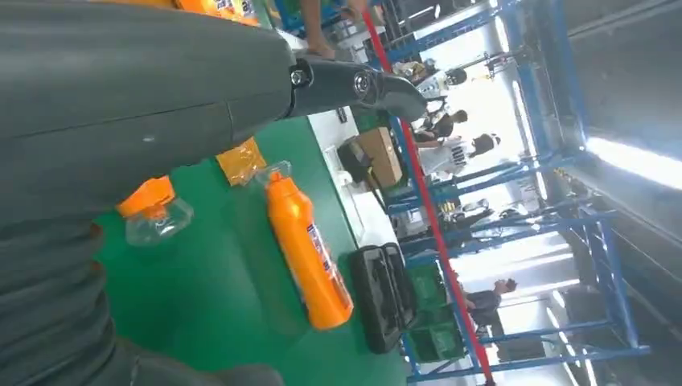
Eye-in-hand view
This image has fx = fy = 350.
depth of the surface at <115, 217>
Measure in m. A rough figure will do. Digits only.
0.32

